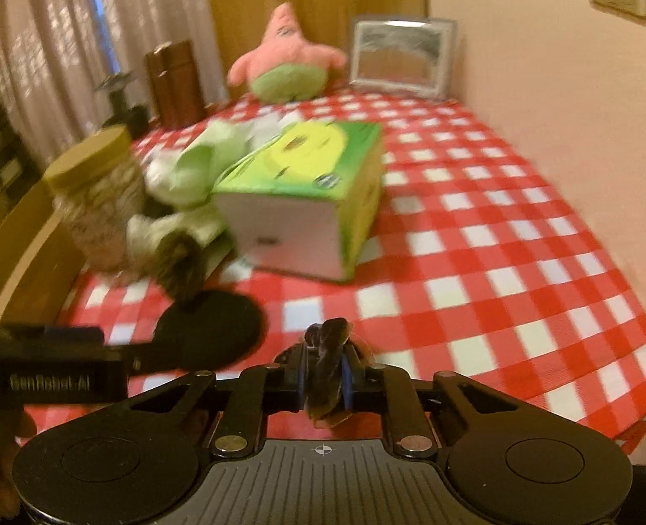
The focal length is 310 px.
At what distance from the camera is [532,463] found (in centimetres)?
4.2

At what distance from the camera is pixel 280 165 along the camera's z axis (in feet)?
0.685

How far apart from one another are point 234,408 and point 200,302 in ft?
0.593

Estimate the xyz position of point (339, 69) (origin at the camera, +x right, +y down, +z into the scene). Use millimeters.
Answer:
(36, -402, 564)

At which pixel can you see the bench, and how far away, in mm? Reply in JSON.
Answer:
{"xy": [493, 259], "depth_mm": 237}

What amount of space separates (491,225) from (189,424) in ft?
0.947

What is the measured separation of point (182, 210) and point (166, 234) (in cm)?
2.9

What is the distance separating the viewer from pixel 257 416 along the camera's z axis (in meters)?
0.064

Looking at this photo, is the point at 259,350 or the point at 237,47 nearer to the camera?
the point at 259,350

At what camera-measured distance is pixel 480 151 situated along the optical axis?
1.221ft

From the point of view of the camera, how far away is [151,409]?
2.59 inches

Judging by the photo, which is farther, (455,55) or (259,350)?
(455,55)

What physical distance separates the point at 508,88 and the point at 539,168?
5.42 inches

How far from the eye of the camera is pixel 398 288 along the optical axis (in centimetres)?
22.8

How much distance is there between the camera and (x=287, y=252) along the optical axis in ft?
0.741

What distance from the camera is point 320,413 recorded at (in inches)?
4.17

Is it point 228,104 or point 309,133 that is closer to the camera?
point 309,133

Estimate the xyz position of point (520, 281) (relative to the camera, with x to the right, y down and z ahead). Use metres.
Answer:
(0.159, 0.014, 0.217)
